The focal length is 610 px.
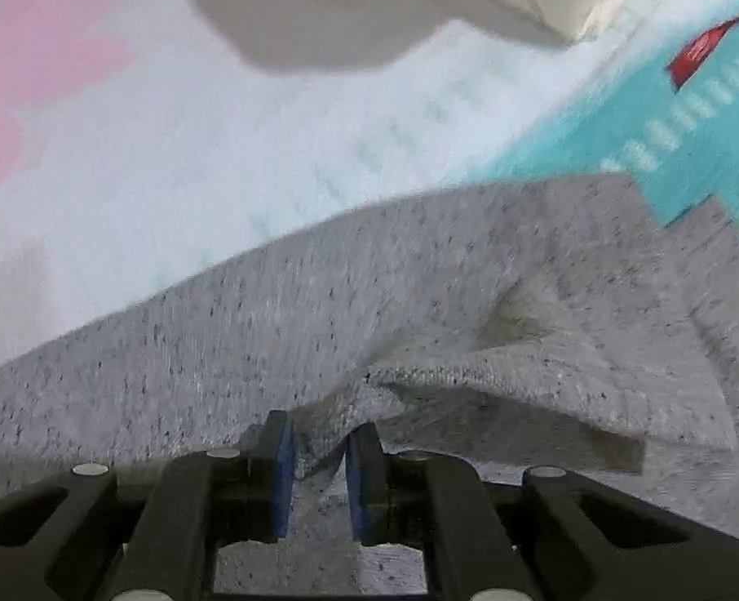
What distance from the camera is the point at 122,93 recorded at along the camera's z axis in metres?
0.285

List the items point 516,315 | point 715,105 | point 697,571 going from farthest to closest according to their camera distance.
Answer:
point 715,105, point 516,315, point 697,571

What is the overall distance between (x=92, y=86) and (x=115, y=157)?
6.0 centimetres

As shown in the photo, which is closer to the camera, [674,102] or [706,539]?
[706,539]

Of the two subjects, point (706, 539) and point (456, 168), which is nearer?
point (706, 539)

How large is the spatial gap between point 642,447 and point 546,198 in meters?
0.091

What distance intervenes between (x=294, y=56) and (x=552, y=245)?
0.524 feet

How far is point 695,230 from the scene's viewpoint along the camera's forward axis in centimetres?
20.3

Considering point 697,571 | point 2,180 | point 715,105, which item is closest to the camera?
point 697,571

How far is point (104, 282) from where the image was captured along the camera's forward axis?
24.4 centimetres

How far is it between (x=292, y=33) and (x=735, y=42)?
8.86 inches

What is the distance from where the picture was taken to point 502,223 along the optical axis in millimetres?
200

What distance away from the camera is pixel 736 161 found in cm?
22.3

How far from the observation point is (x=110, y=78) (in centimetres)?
29.2

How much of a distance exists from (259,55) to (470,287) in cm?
16.9

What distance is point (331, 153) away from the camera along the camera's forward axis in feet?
0.821

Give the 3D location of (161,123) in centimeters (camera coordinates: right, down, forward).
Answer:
(-9.9, -8.5, 27.3)

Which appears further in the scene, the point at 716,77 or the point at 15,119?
the point at 15,119

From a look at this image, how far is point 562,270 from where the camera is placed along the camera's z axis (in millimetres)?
189

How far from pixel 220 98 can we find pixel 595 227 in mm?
179

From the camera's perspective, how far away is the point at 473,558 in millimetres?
67

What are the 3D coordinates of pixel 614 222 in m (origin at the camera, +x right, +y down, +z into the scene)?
(0.088, -0.028, 0.205)

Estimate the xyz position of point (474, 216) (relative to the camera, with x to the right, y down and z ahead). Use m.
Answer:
(0.036, -0.028, 0.203)
